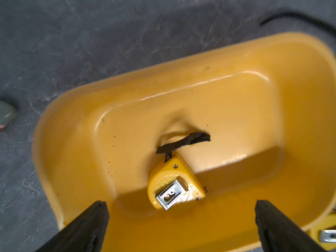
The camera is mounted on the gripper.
In the wrist camera frame, the gripper points at the box @ (301, 109) by going up.
Along where the gripper points, the separation between its tips and the box @ (301, 109) is 9.1 centimeters.
The tape @ (174, 185) is located 6.8 centimeters from the end effector's fingertips.
To bring the tool in line with the box @ (301, 109), nudge it right.
